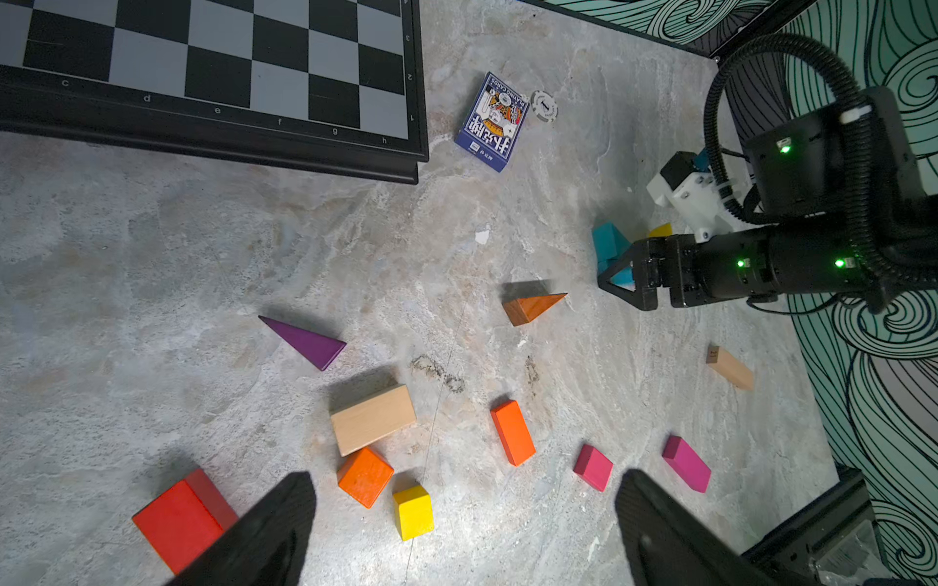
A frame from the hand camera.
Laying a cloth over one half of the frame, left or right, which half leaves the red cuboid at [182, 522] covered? left
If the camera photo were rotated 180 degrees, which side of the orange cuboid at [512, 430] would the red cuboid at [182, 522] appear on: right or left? right
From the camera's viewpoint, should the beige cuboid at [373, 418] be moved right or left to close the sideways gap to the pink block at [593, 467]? right
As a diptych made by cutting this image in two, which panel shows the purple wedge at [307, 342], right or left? left
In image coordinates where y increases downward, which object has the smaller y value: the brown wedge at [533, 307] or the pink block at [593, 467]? the brown wedge
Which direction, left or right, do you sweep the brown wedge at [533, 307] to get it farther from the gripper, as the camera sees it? right
